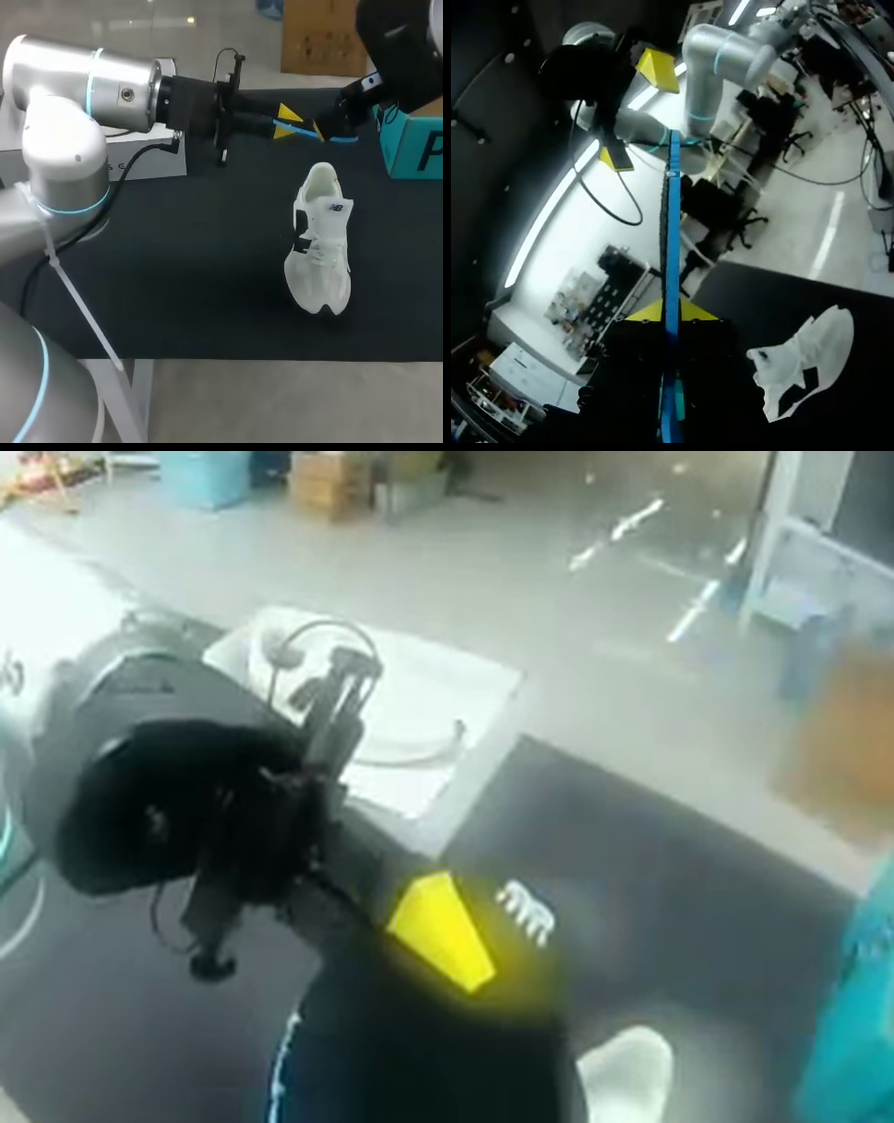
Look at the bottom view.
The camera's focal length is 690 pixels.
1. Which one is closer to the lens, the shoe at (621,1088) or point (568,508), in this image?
The shoe at (621,1088).
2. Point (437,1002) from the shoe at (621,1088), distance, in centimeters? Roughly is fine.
33 cm.
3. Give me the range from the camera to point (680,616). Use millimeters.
2868 mm.
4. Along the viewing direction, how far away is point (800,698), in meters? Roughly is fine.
2.30 m.
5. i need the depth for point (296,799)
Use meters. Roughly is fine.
0.24 m.
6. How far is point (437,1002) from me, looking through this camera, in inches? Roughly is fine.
9 in.
